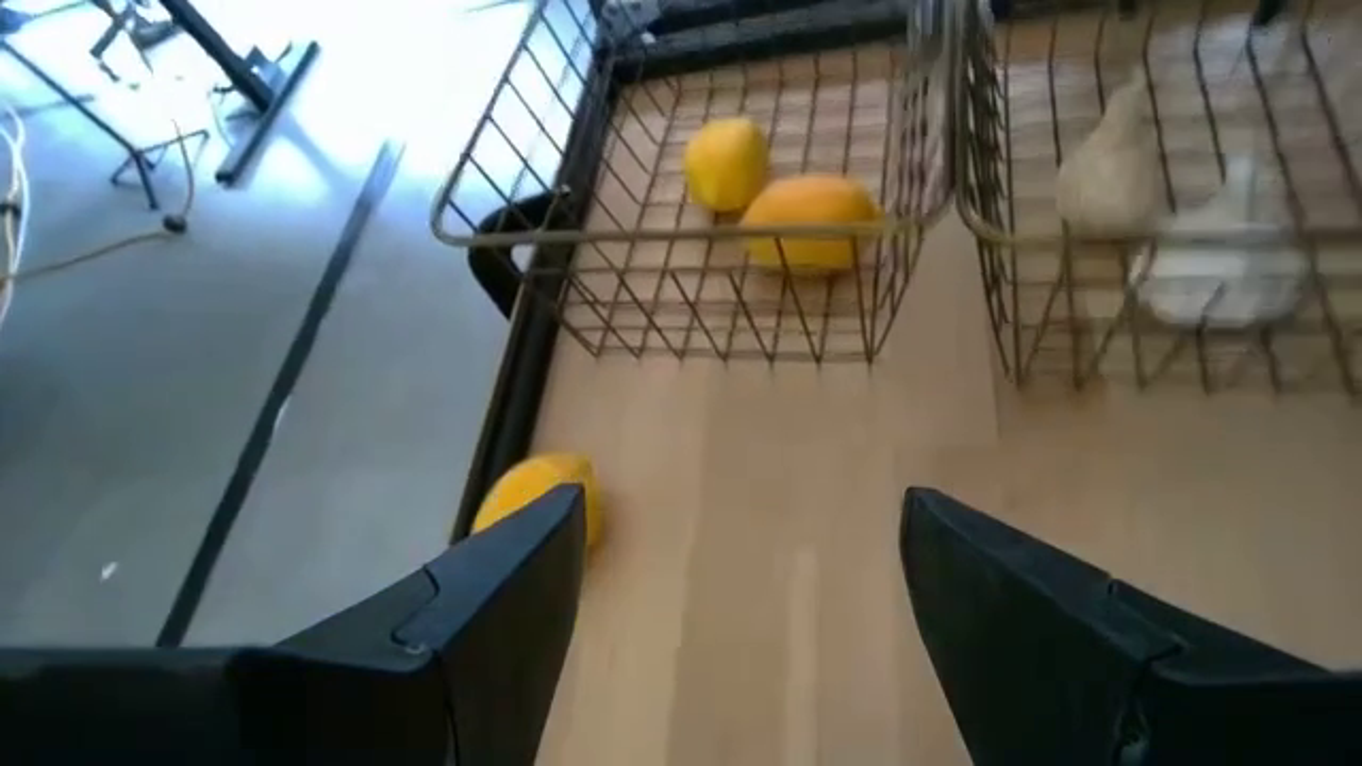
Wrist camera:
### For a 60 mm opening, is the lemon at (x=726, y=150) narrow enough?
Yes

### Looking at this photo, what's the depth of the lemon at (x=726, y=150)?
401 mm

